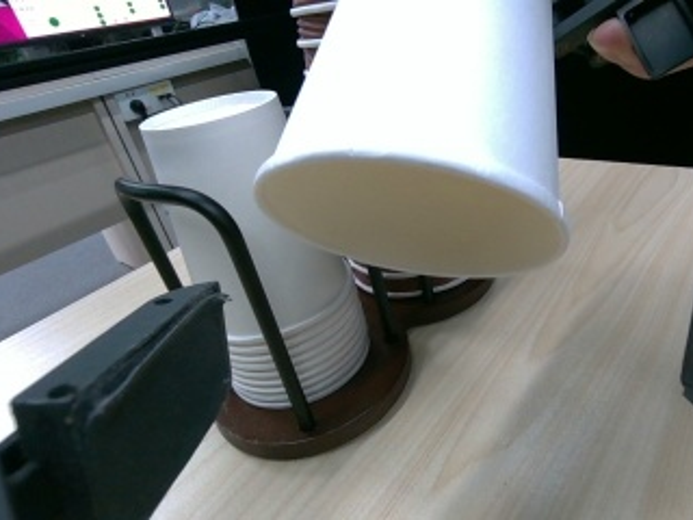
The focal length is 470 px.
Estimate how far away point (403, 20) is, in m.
0.098
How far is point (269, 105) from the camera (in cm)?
17.8
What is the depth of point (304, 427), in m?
0.206
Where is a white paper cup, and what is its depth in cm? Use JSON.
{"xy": [406, 178], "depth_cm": 8.8}
